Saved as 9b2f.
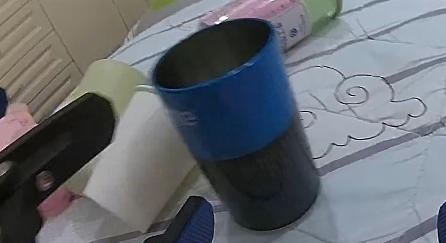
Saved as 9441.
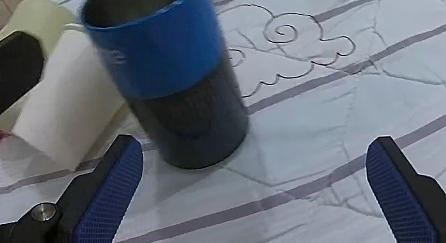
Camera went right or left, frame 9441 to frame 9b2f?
left
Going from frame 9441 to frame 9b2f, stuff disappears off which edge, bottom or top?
bottom
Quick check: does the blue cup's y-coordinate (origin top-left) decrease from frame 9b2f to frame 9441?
yes
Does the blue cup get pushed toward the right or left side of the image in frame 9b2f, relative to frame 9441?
right
